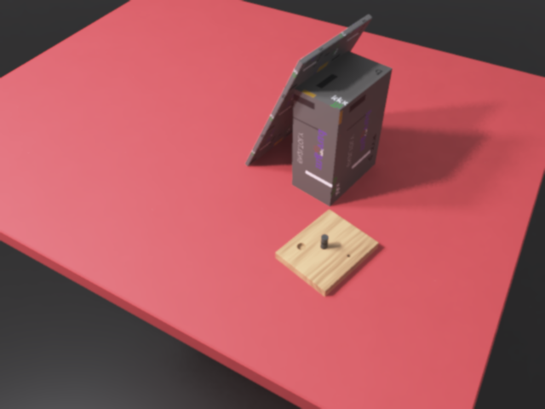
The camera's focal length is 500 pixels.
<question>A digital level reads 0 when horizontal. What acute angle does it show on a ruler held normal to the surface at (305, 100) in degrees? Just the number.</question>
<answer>0</answer>
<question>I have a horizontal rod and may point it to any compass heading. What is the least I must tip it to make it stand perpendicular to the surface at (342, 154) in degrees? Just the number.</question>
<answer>0</answer>
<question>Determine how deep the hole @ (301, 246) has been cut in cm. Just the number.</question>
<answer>0.5</answer>
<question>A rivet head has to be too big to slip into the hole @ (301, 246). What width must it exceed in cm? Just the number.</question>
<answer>1.1</answer>
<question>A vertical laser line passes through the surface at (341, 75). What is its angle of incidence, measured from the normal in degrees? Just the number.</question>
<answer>0</answer>
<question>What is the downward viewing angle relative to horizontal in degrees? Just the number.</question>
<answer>47</answer>
